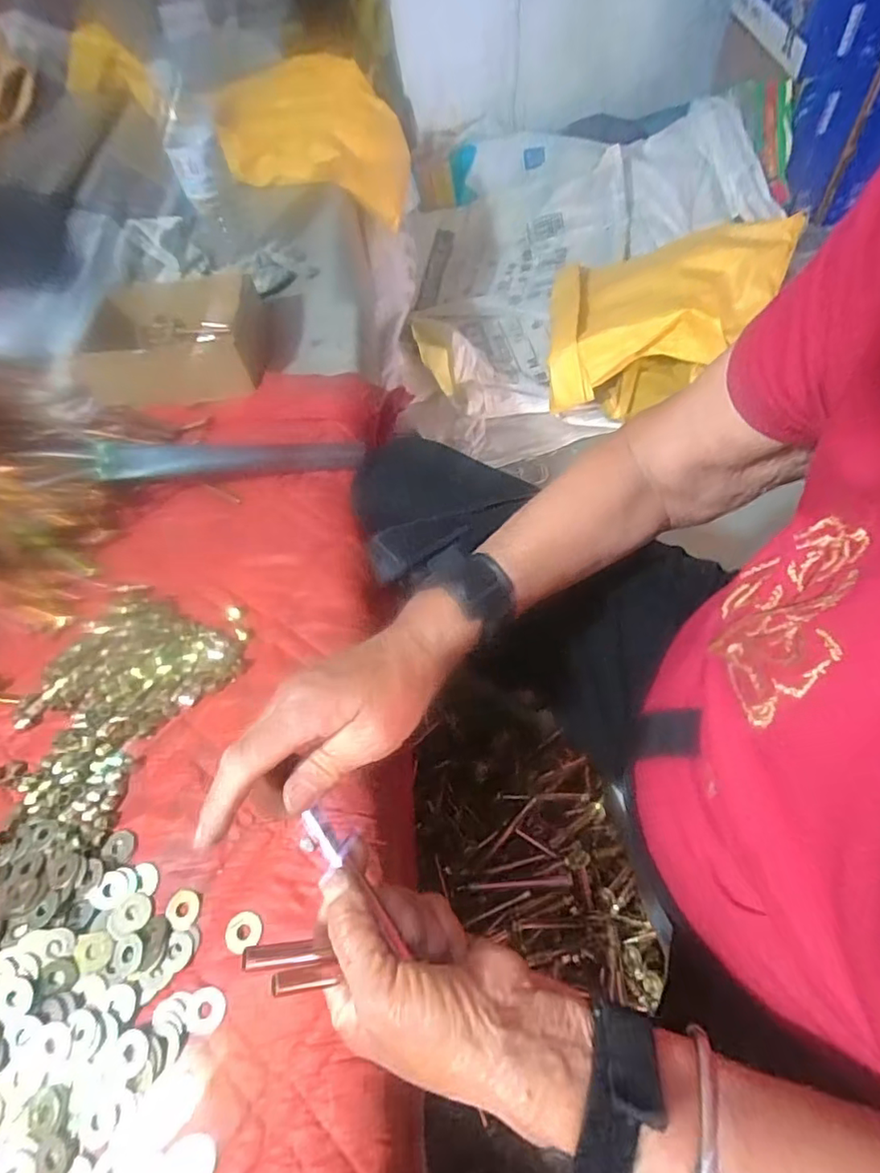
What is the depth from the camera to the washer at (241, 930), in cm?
35.3
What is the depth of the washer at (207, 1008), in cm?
32.9
